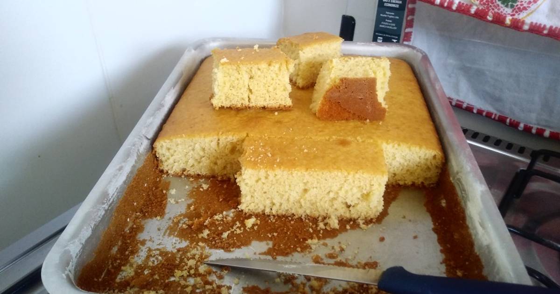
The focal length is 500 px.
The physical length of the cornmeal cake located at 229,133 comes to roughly 24.7 centimetres.
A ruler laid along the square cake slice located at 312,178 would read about 12.1 centimetres.
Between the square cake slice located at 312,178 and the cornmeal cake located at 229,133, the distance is 8.9 centimetres.
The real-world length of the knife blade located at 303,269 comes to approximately 11.7 centimetres.
